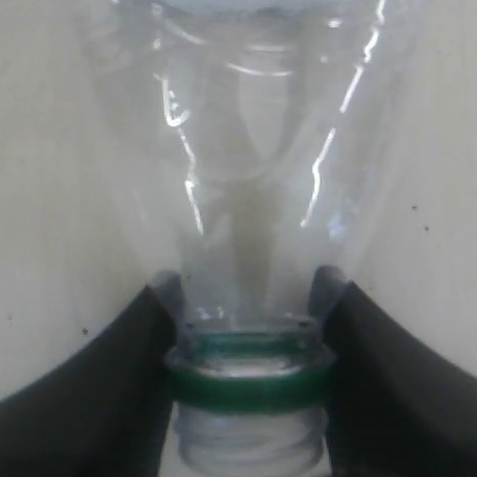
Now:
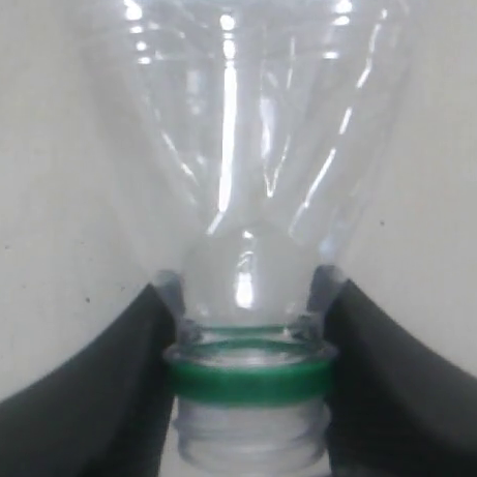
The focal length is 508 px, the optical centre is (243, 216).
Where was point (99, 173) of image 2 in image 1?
[85, 179]
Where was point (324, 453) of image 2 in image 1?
moved
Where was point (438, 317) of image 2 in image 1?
out of view
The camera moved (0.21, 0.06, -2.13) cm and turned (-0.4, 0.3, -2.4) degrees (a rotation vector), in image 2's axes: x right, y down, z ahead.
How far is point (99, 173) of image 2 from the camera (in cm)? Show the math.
Match in image 1: (85, 179)
Lens distortion: small
Without the rotation = (85, 179) rotated by (0.4, -0.3, 2.4) degrees = (84, 169)
Parallax in x = 84 − 99 = -15 px
Pixels from centre = 84 − 243 = -159 px
Depth = (focal length × move right − pixels from centre × move ahead) / parallax = (508 × 0.21 − (-159) × (-2.13)) / (-15) = (106.68 − 338.67) / (-15) = -231.99 / (-15) = 15.5 cm
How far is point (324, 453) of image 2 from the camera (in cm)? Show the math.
Match in image 1: it moved, so can't triangulate
Depth by eye ≈ 10.9 cm
